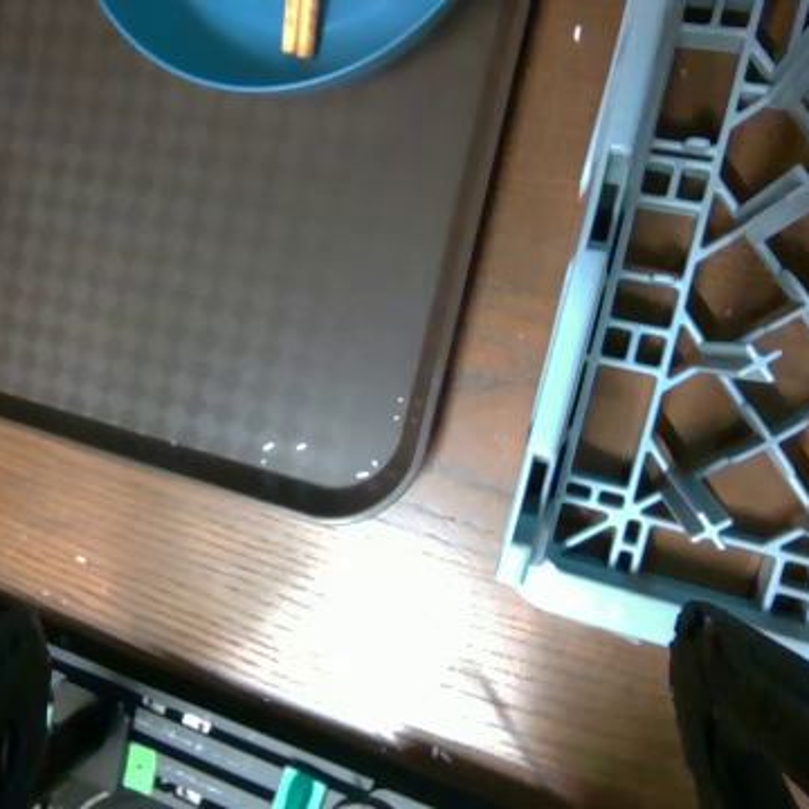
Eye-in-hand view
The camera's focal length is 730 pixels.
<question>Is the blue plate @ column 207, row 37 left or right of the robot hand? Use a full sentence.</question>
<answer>To bring the tool in line with the blue plate @ column 207, row 37, nudge it left.</answer>
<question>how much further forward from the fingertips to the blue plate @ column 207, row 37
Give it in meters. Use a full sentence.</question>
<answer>The approach-axis offset between the TCP and the blue plate @ column 207, row 37 is 0.316 m.</answer>
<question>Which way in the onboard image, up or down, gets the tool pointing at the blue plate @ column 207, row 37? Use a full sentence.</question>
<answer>To point right at the blue plate @ column 207, row 37, the image-frame shift for the gripper is up.</answer>
